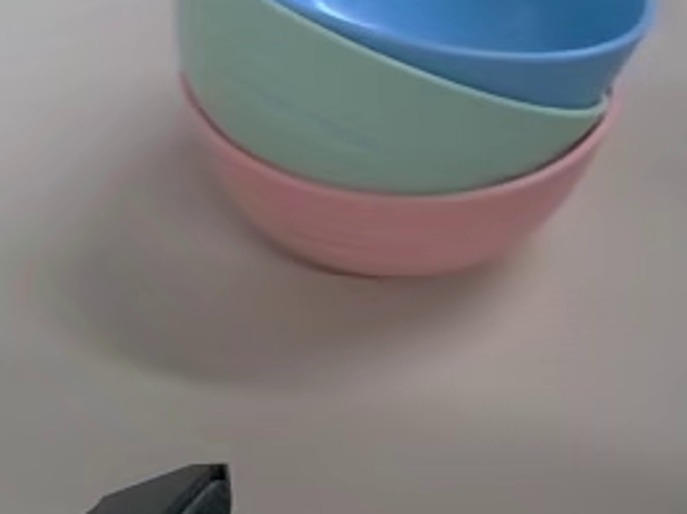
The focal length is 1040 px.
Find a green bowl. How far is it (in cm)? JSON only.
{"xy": [310, 100], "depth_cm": 25.5}
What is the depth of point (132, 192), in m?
0.34
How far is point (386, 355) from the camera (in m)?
0.30
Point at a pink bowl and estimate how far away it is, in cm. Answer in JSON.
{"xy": [357, 232], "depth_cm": 27.9}
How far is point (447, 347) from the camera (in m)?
0.30
